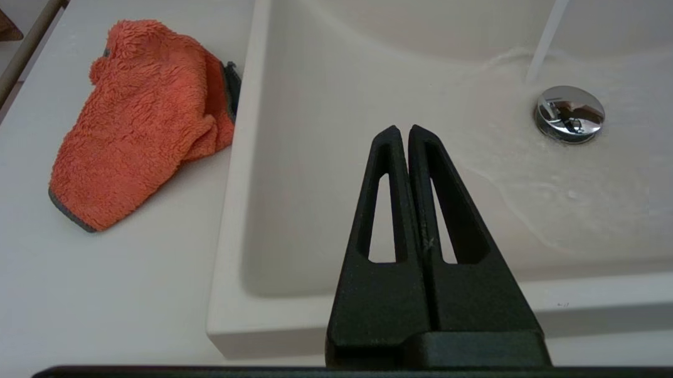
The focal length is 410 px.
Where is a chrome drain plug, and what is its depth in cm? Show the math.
Location: (569, 113)
Edges: (536, 101), (601, 127)
Apparent size = √((601 − 536)² + (127 − 101)²) = 70 px
Physical size ≈ 6.7 cm
Distance = focal length × physical size ÷ apparent size = 410 × 6.7 ÷ 70 = 39.2 cm
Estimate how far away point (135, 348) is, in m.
0.257
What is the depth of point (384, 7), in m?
0.427
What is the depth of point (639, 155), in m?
0.391
